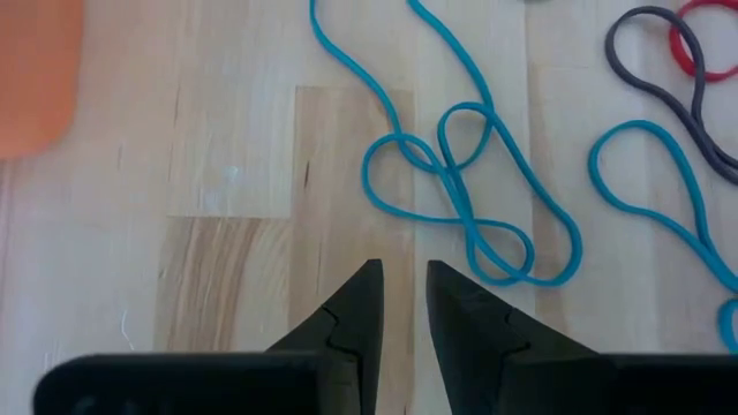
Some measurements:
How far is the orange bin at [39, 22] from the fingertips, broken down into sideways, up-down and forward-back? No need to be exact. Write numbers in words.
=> One hundred twelve millimetres to the left, seventy-one millimetres up and thirty millimetres forward.
